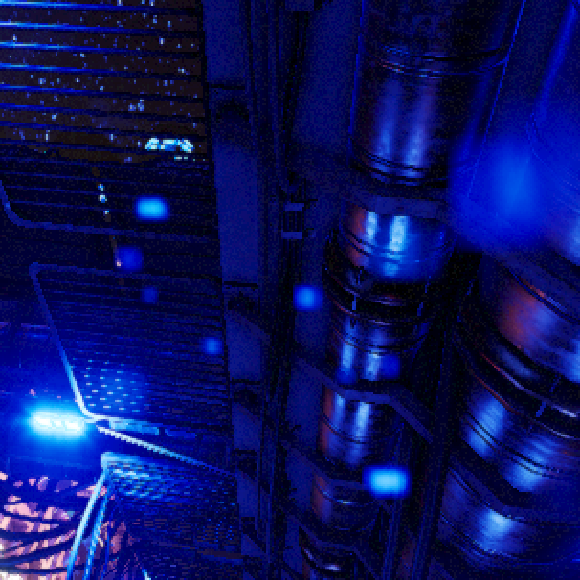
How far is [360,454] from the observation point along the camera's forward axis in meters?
6.11

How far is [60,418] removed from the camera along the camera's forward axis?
9.08m

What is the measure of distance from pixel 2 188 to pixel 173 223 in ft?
28.6

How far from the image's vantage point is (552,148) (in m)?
3.36

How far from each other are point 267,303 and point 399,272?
203 cm

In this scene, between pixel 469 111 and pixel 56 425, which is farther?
pixel 56 425

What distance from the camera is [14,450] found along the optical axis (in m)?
13.1

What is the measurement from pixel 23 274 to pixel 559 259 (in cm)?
1543

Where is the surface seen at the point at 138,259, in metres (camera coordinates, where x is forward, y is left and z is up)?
(15.43, 3.88, 0.74)

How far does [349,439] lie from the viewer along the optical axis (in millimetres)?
5973

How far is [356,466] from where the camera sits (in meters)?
6.26

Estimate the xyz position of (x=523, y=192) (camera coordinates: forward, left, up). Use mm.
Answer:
(3657, -1330, 548)

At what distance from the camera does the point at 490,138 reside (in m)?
4.72

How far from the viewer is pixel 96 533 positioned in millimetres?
9422

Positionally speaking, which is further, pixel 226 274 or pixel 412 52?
pixel 226 274

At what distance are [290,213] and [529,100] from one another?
199cm

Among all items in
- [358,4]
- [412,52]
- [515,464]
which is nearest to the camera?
[412,52]

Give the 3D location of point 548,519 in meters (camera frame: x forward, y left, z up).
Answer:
(4.53, -1.88, -1.70)

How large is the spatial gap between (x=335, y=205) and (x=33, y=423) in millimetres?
11342

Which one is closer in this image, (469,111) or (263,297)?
(469,111)

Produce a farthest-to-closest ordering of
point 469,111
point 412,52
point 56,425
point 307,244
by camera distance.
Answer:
point 56,425, point 307,244, point 469,111, point 412,52

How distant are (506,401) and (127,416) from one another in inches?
228

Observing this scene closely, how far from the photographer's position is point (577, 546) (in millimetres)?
5316
